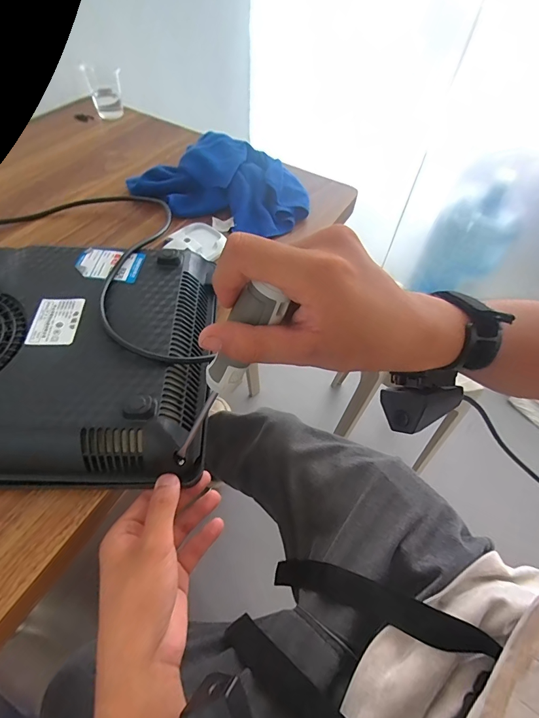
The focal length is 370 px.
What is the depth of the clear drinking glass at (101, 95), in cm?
72.2
